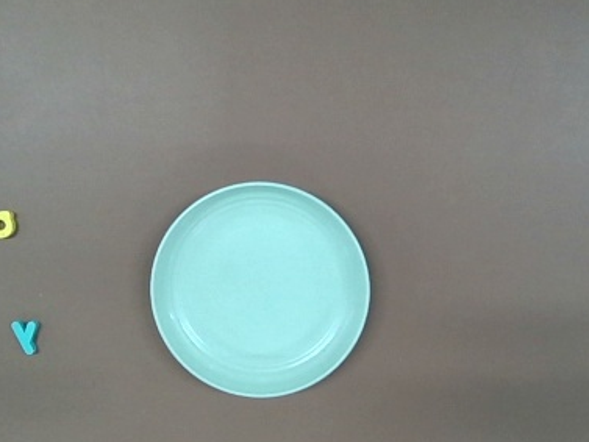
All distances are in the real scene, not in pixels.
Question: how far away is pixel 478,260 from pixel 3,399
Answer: 481mm

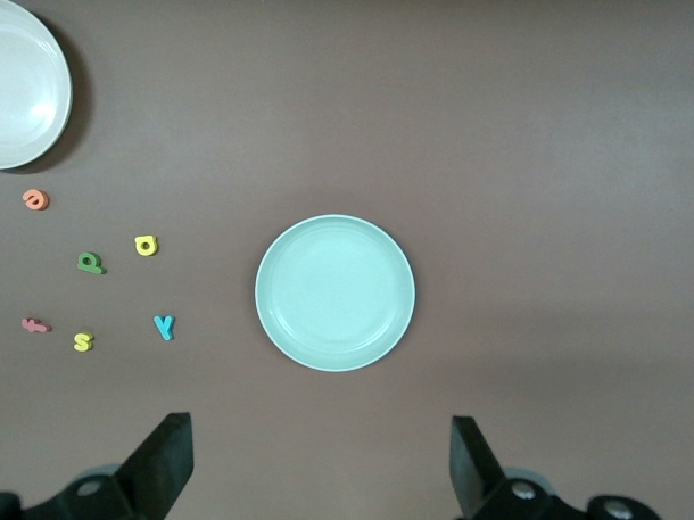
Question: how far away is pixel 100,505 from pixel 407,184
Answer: 498mm

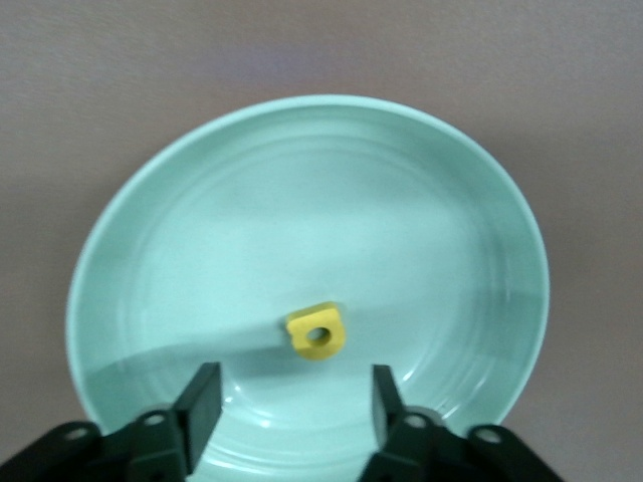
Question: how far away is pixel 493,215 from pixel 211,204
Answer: 116mm

